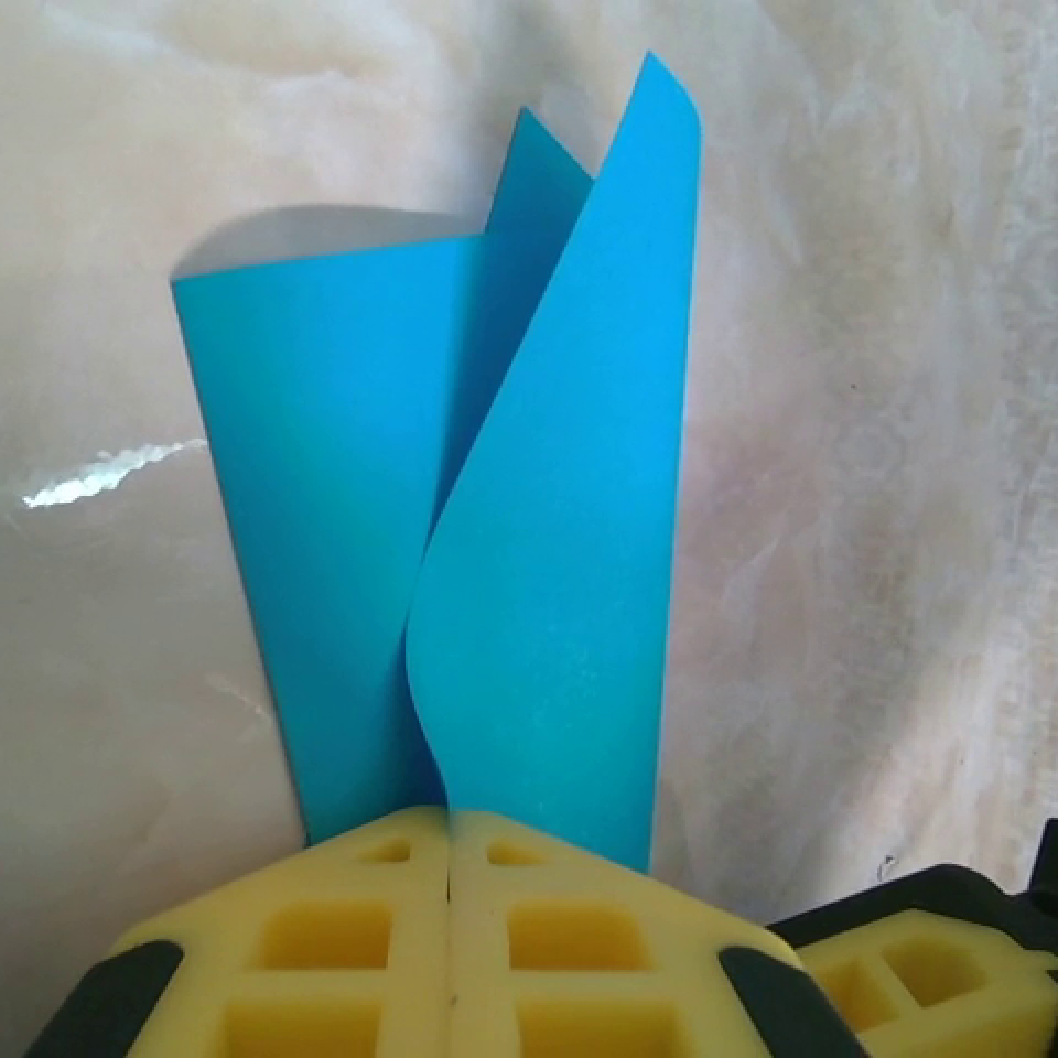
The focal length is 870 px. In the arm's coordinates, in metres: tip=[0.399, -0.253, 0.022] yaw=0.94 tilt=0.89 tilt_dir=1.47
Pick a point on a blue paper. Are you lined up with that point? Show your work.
Blue paper: at (441, 417)
Spot straight below the gripper: (420, 840)
Error right in the image ≈ 0.000 m
Error up in the image ≈ 0.047 m
Image right, in the arm's axes = (cos(yaw), sin(yaw)) = (cos(0.94), sin(0.94)) = (0.590, 0.808)
Image up, in the arm's axes = (-sin(yaw), cos(yaw)) = (-0.808, 0.590)
Move = error right × image right + error up × image up = 0.000 × (0.590, 0.808) + 0.047 × (-0.808, 0.590) = (-0.038, 0.028) m
New position = tip + move = (0.399, -0.253) + (-0.038, 0.028) = (0.361, -0.225) m
Length of the move = √((-0.038)² + 0.028²) = 0.047 m
Lined up (within 0.02 m)? 0.047 ≥ 0.02, so no
